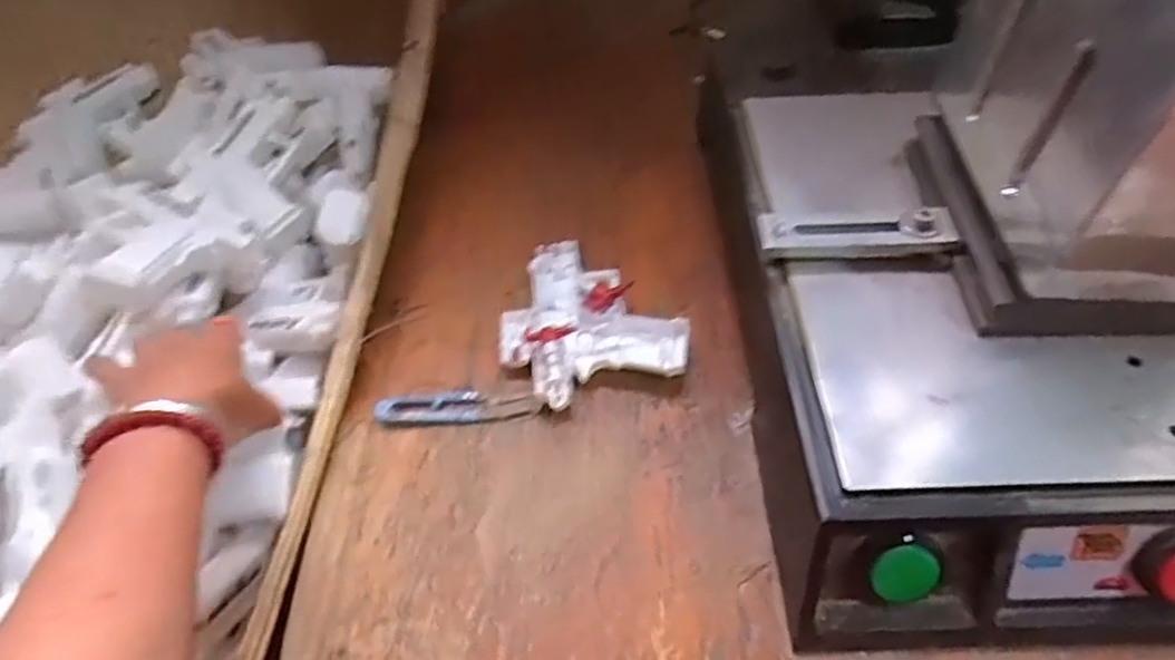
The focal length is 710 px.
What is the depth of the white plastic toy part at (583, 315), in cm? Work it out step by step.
Edges: (528, 262), (684, 372)
Physical size: about 14.0 cm
Size in the image = sqrt((684 - 528)^2 + (372 - 262)^2) = 191 px
Distance = focal length * physical size / size in the image = 710 * 14.0 / 191 = 52.0 cm
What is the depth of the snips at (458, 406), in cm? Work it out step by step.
Edges: (372, 410), (543, 404)
Physical size: about 11.6 cm
Size in the image = sqrt((543 - 372)^2 + (410 - 404)^2) = 171 px
Distance = focal length * physical size / size in the image = 710 * 11.6 / 171 = 48.2 cm
